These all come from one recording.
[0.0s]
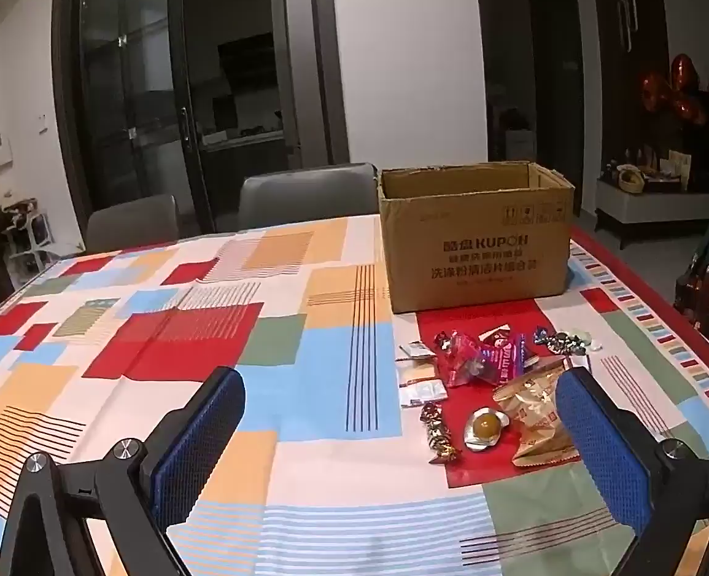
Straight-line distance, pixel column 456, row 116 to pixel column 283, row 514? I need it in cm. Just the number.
154
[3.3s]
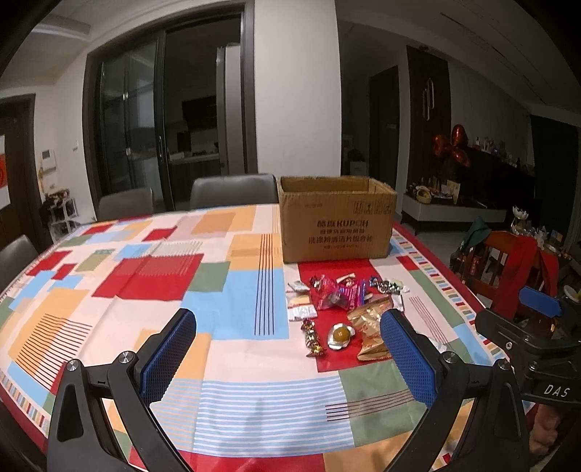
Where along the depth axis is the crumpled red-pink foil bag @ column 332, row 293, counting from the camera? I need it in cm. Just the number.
34
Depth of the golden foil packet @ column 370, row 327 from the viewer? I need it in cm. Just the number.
25
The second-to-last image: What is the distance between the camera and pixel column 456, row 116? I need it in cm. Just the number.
141
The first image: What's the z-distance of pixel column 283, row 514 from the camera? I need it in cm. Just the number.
25
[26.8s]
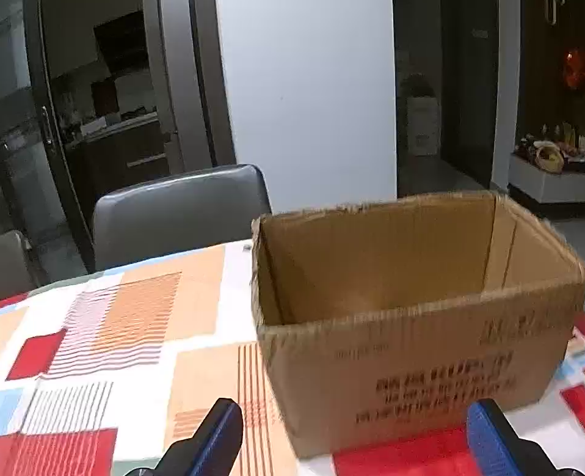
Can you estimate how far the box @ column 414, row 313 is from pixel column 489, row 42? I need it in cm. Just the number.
286
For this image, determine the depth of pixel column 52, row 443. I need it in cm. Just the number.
31
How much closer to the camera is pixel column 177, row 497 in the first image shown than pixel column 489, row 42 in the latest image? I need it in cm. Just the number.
216
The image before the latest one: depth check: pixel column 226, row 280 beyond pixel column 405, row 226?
no
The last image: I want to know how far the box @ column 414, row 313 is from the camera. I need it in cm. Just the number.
20
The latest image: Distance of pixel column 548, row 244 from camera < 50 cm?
yes
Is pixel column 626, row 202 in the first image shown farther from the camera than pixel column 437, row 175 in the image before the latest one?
no
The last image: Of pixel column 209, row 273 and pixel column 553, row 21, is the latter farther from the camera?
yes
